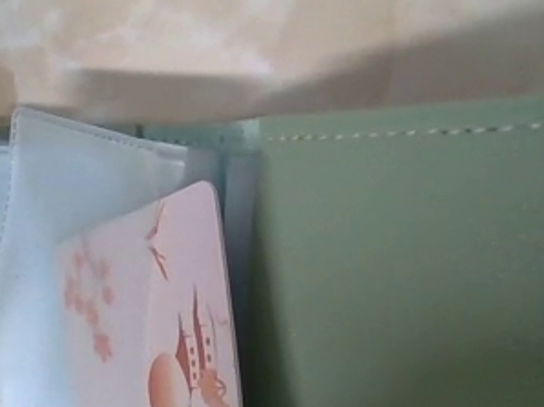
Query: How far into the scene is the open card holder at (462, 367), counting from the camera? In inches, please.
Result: About 3.0 in.
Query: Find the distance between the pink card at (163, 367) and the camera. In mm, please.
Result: About 104 mm.
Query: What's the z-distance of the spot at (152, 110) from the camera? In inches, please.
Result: About 5.4 in.
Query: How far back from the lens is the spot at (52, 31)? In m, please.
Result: About 0.158 m.
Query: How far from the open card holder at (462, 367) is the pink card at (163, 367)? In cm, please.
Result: About 4.7 cm.
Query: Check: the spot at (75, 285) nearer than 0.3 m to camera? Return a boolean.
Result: True
